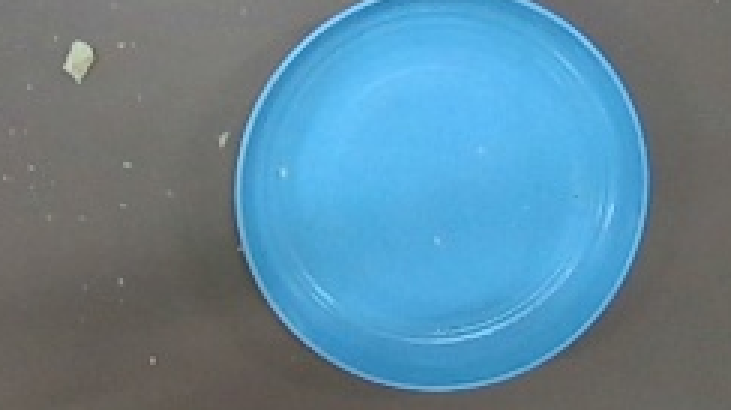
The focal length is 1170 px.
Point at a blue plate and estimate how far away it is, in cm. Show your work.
Position in the image: (441, 193)
Edges: (295, 334), (588, 42)
Apparent span = sqrt((588 - 295)^2 + (334 - 42)^2) = 414 px
Real span ≈ 19.9 cm
Depth = focal length * real span / apparent span = 1170 * 19.9 / 414 = 56.2 cm
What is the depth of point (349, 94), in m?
0.57
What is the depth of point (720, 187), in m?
0.58
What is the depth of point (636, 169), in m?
0.56
